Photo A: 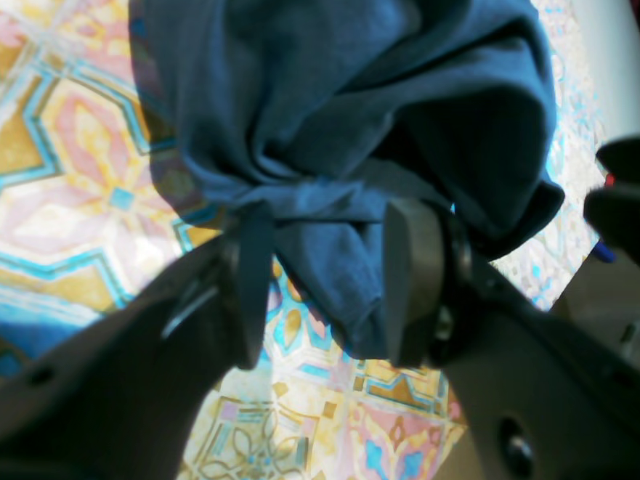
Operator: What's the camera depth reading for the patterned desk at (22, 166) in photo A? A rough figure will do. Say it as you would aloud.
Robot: fourteen centimetres
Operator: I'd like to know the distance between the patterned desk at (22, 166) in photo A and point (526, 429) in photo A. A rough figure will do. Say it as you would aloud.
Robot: seventeen centimetres
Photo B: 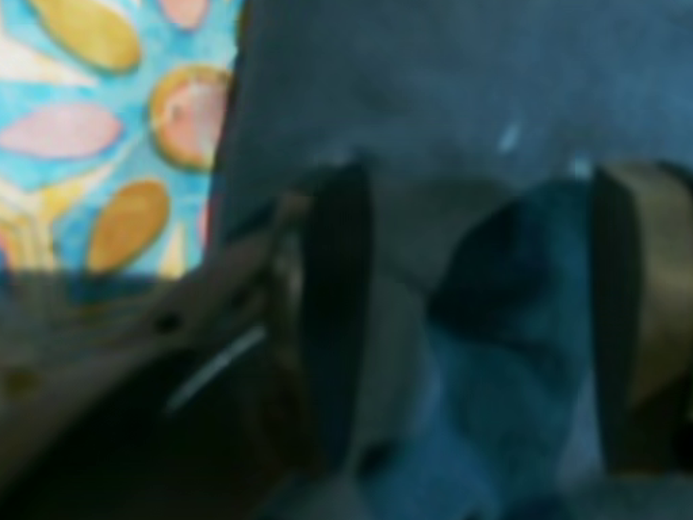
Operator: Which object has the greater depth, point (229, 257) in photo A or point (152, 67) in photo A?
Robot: point (152, 67) in photo A
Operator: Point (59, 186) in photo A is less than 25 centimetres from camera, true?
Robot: yes
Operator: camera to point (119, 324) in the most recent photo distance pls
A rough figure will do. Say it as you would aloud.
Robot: thirteen centimetres
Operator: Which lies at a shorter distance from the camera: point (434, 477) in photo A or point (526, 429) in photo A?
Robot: point (526, 429) in photo A
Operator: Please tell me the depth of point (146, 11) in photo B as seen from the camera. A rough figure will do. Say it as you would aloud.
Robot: thirteen centimetres
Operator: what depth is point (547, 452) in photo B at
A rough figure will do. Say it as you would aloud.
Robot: thirteen centimetres
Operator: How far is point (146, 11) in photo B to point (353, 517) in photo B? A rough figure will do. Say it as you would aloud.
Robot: nine centimetres
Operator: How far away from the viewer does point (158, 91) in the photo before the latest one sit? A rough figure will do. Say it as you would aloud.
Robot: seventeen centimetres
